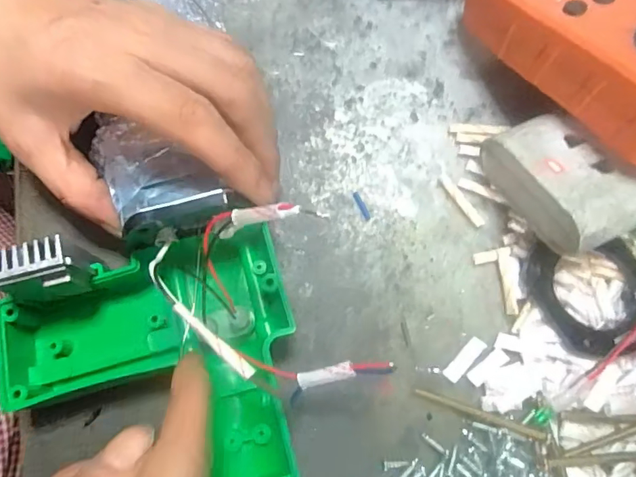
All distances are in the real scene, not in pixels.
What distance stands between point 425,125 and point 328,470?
16.8cm

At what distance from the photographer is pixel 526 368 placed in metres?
0.210

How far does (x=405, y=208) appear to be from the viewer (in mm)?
228

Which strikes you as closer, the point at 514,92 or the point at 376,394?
the point at 376,394

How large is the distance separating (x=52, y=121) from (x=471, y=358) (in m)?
0.201

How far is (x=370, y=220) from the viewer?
226mm

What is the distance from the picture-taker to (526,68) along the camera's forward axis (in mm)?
214

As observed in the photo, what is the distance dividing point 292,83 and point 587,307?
17.4 cm

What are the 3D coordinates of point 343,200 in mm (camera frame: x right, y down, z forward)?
(12, -19, 228)

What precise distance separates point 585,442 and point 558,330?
0.154 feet

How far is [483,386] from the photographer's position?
8.23 inches

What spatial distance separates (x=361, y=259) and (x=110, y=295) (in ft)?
0.383

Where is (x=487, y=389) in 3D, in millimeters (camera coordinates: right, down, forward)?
(74, 66, 208)

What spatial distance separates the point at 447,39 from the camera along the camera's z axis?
0.249 m

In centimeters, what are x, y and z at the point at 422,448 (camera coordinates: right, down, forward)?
(4.5, 9.0, 20.4)

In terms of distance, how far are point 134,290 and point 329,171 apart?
108 mm

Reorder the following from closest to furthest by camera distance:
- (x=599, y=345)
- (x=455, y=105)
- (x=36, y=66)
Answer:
1. (x=36, y=66)
2. (x=599, y=345)
3. (x=455, y=105)

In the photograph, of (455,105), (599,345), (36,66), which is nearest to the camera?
(36,66)

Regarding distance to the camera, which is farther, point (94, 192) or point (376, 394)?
point (376, 394)

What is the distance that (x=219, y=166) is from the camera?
172mm

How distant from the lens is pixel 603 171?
0.632 ft

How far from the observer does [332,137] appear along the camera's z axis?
235mm

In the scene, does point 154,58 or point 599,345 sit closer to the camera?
point 154,58
